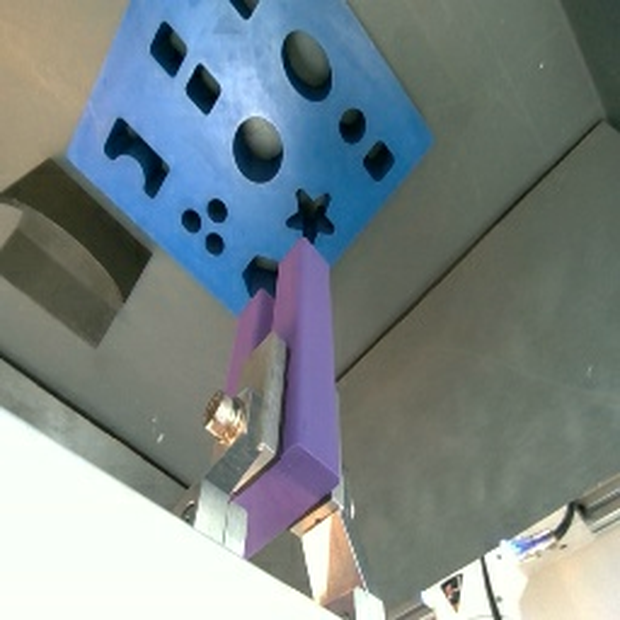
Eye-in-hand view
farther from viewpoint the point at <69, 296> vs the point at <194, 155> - The point at <69, 296>
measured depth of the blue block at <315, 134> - 32 cm
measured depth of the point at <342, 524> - 13 cm
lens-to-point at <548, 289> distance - 38 cm
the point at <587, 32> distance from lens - 32 cm
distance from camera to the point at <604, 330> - 35 cm
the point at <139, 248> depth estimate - 41 cm
